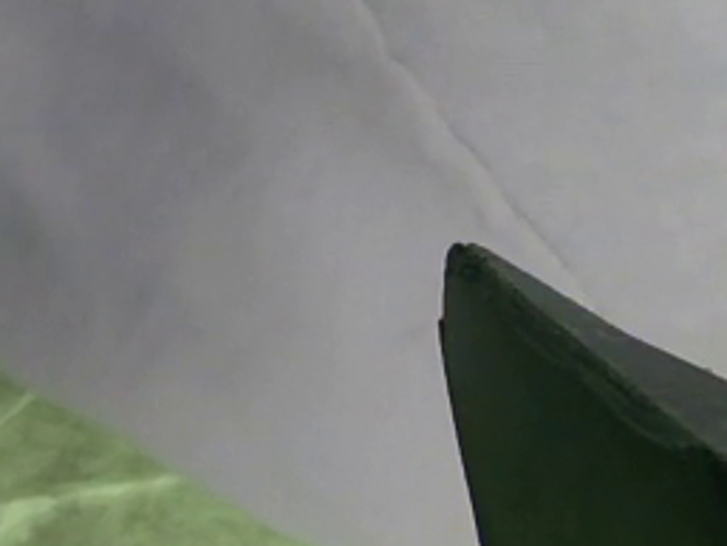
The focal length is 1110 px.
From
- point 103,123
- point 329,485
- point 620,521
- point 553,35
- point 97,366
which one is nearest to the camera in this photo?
point 620,521

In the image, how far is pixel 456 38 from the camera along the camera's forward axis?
251 mm

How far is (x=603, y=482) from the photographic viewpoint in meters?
0.10

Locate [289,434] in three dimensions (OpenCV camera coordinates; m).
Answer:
(-0.019, 0.040, 0.286)

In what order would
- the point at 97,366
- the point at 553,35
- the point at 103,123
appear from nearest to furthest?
1. the point at 103,123
2. the point at 97,366
3. the point at 553,35

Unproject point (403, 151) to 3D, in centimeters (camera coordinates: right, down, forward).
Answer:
(0.9, -2.8, 25.8)

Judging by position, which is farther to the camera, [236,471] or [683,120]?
[683,120]

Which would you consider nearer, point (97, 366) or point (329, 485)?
point (97, 366)

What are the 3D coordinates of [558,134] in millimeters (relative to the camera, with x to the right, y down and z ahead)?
(48, -35, 285)

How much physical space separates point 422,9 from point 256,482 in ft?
0.41

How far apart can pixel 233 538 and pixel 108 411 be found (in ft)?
0.21

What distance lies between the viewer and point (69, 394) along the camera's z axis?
9.50 inches

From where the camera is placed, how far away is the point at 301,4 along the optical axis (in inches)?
8.78

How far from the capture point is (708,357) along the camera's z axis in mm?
374

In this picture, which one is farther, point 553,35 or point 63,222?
point 553,35

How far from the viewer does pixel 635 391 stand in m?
0.10

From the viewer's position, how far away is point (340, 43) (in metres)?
0.23

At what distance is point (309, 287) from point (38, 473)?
2.96 inches

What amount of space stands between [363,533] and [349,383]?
56mm

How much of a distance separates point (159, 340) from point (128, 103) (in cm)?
5.9

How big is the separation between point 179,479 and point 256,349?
38 millimetres

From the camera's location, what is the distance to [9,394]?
0.765 ft

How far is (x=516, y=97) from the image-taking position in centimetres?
27.1
